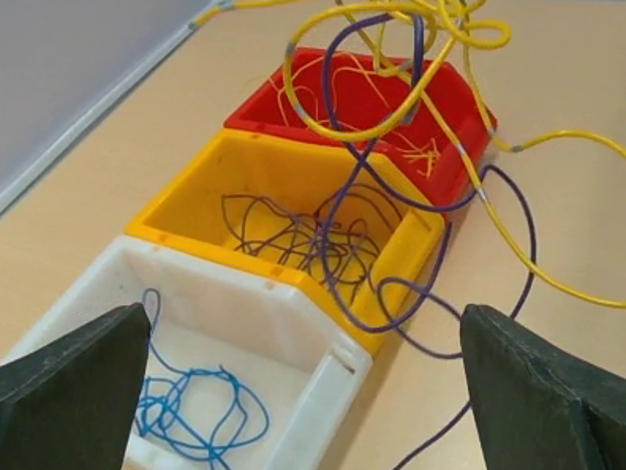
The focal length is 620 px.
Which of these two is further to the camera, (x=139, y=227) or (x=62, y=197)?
(x=62, y=197)

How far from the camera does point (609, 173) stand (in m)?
0.474

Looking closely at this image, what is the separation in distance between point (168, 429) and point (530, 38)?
1.672 ft

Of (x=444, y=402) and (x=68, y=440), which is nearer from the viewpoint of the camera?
(x=68, y=440)

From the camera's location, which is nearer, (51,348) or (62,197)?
(51,348)

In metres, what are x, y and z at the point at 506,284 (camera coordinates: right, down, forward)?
(0.133, 0.034, 0.420)

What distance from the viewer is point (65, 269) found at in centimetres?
51.7

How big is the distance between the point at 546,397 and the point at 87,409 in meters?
0.081

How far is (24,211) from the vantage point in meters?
0.588

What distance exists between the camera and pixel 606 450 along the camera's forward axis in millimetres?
75

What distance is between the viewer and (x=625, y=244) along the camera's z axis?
42.3cm

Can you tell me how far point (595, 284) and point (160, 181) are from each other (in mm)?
382

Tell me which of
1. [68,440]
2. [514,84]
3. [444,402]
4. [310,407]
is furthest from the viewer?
[514,84]

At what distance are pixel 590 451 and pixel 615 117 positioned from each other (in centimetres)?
50.8

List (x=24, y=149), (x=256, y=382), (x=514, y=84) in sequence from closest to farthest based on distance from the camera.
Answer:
(x=256, y=382) → (x=514, y=84) → (x=24, y=149)

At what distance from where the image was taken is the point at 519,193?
0.475 m

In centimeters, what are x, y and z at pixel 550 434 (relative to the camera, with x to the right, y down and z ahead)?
(3.6, 3.0, 9.3)

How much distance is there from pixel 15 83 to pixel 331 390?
0.470 meters

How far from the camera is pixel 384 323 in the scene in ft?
1.234

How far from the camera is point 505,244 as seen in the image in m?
0.444

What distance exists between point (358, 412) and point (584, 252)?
0.195 meters

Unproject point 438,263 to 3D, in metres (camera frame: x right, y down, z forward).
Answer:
(0.090, 0.020, 0.440)

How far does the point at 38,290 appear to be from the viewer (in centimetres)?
50.6
